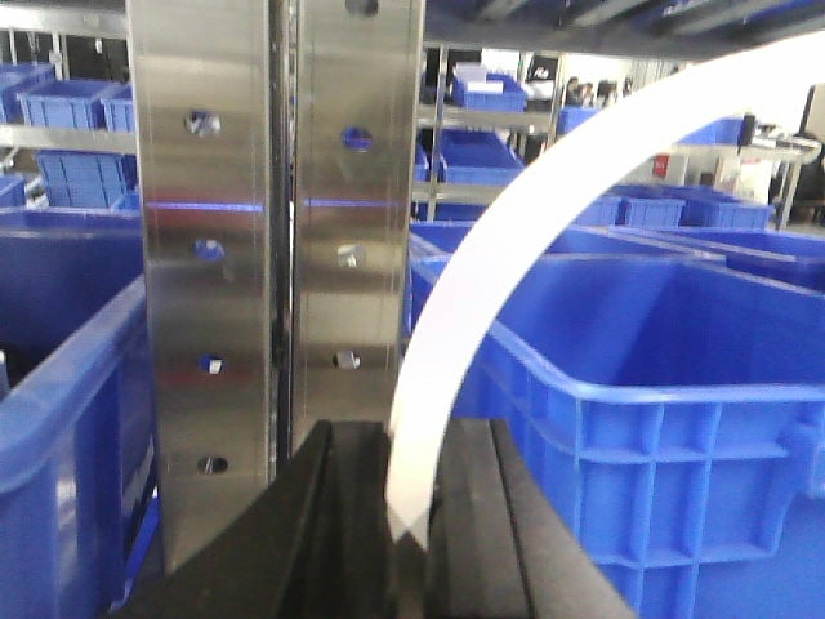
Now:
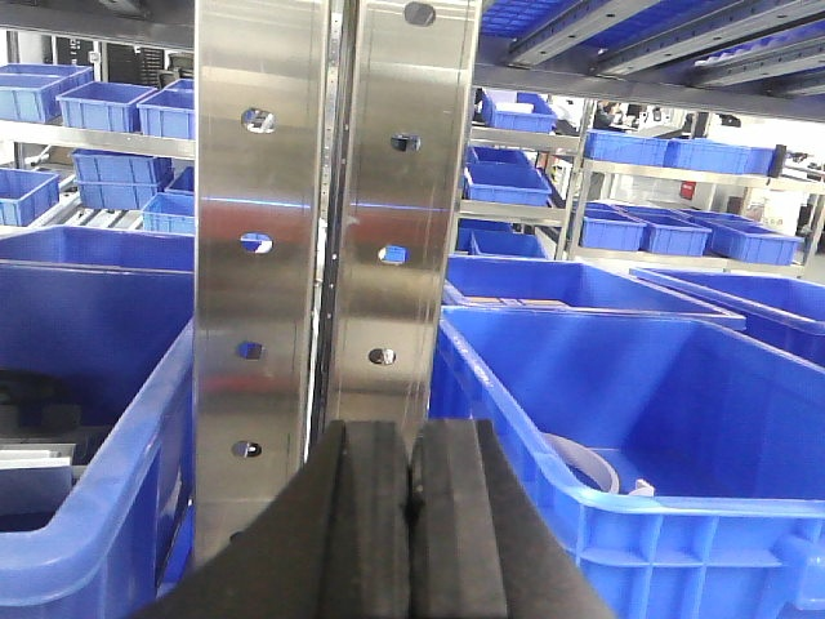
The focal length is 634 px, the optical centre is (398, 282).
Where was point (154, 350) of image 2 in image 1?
hidden
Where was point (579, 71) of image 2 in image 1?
[547, 24]
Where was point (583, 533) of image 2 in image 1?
[581, 431]
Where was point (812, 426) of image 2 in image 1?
[804, 347]
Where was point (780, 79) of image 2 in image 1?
[749, 22]
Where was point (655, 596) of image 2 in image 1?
[659, 495]
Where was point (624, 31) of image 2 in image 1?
out of view
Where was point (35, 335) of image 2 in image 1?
out of view
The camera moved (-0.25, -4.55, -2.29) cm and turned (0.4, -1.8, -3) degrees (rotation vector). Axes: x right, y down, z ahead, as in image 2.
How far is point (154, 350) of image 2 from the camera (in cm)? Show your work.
Match in image 1: hidden, so can't triangulate
Depth by eye ≈ 64.1 cm
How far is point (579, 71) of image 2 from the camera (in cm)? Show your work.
Match in image 1: (547, 24)
Lens distortion: small
Corrected for the turn = (547, 24) rotated by (-0.4, 1.8, 3) degrees = (581, 36)
Parallax in y = 36 - 71 = -35 px
Pixels from centre = 36 - 282 = -246 px
Depth = (focal length × move down - pixels from centre × move ahead) / parallax = (634 × (-4.55) - (-246) × (-2.29)) / (-35) = (-2884.7 - 563.34) / (-35) = -3448.04 / (-35) = 98.5 cm
